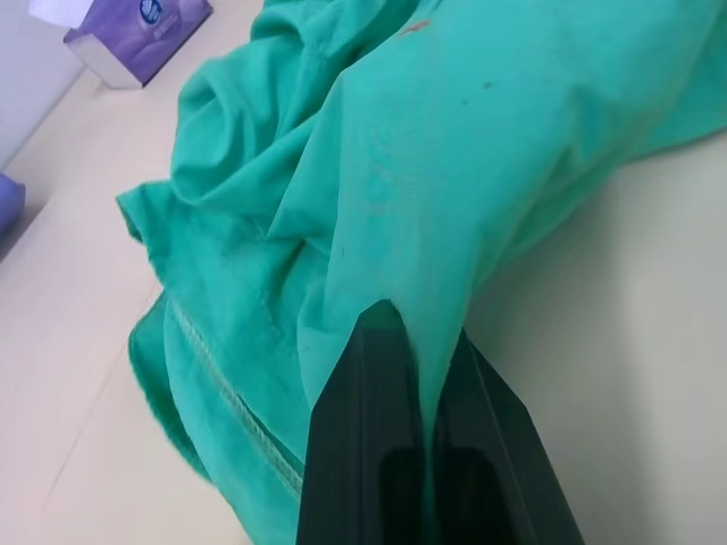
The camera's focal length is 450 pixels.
### If you measured from the camera, would the spot at pixel (x=508, y=399) or the spot at pixel (x=257, y=111) be closer?
The spot at pixel (x=508, y=399) is closer.

### Please tell me whether the spot at pixel (x=343, y=233) or the spot at pixel (x=35, y=141) is farther from the camera.
Probably the spot at pixel (x=35, y=141).

### Depth of the spot at pixel (x=316, y=202) from the viewer? Round it.
Roughly 14 cm.

